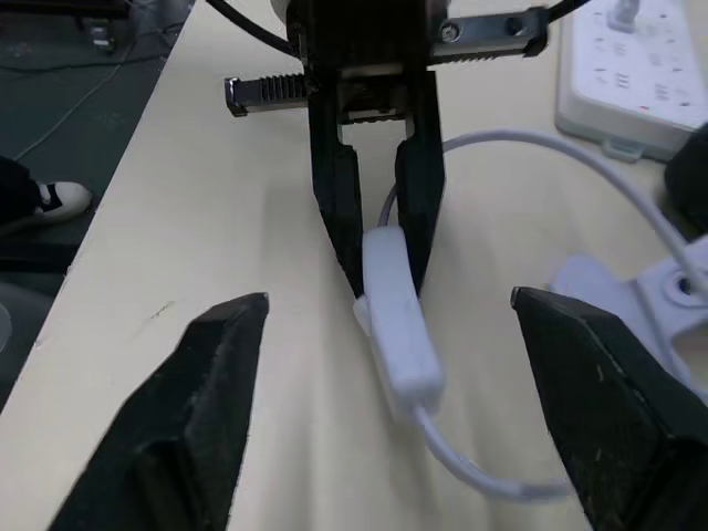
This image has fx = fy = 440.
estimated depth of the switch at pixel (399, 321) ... 11.6 cm
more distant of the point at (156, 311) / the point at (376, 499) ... the point at (156, 311)
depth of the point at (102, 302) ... 19.4 cm
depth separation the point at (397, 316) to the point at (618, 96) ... 17.2 cm
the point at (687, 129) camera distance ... 27.4 cm
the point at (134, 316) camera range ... 19.2 cm
